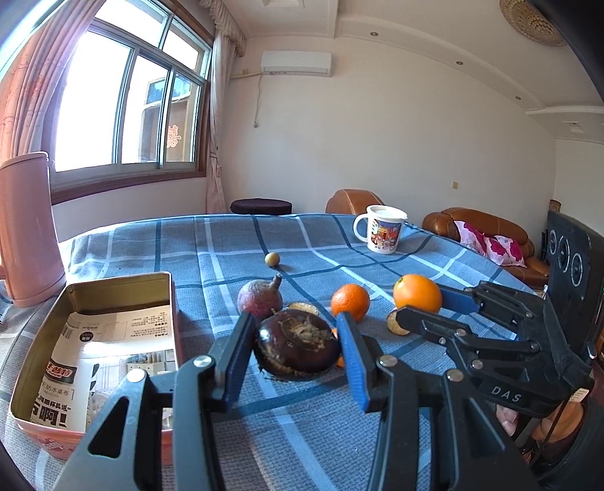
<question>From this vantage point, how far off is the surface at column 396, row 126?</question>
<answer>approx. 215.3 centimeters</answer>
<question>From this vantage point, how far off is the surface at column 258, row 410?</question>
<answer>approx. 14.4 centimeters</answer>
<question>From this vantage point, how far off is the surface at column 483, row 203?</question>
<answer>approx. 233.4 centimeters</answer>
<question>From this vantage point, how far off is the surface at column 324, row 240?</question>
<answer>approx. 52.7 centimeters</answer>
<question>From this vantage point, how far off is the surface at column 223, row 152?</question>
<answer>approx. 240.6 centimeters</answer>
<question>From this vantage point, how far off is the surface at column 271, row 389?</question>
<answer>approx. 16.4 centimeters</answer>
